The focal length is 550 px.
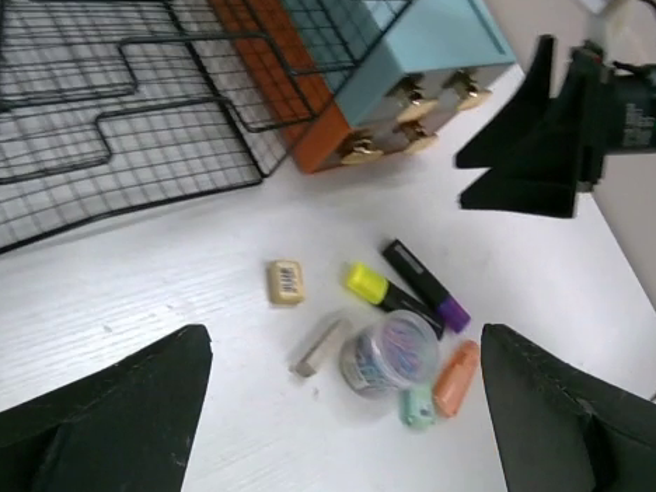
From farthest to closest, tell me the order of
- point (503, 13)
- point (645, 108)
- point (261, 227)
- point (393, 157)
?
point (503, 13) > point (393, 157) > point (261, 227) > point (645, 108)

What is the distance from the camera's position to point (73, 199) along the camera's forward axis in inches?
15.03

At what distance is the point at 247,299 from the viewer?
41.8cm

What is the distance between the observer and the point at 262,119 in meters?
0.503

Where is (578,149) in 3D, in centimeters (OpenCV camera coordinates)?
(16.2, -6.3, 34.8)

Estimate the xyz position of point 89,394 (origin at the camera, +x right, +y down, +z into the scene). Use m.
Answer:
(-0.041, 0.026, 0.095)

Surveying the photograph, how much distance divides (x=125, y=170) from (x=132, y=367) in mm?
329

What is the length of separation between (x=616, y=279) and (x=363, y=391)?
18.29 inches

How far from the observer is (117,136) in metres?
0.419

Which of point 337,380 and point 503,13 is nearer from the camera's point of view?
point 337,380

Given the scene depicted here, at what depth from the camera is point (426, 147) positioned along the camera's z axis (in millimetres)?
616

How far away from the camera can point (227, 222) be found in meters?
0.439

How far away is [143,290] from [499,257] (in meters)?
0.386

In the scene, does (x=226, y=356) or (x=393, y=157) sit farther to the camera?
(x=393, y=157)

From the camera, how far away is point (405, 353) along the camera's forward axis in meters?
0.415

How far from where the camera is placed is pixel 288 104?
1.608ft

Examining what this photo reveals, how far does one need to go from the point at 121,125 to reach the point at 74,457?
38.3cm

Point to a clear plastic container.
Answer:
(387, 353)
